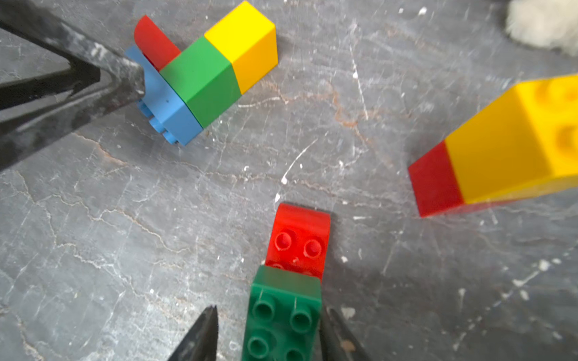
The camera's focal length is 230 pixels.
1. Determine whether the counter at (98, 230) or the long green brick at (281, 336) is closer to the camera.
The nearer one is the long green brick.
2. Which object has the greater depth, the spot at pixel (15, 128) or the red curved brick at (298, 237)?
I'd go with the red curved brick at (298, 237).
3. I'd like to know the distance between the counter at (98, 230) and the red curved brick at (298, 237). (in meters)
Roughly 0.140 meters in a straight line.
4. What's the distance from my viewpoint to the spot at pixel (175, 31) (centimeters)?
The spot at pixel (175, 31) sits about 19.6 centimeters away.
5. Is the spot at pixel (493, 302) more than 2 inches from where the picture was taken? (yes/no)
Yes
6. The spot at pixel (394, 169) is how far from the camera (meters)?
The spot at pixel (394, 169) sits about 0.156 meters away.
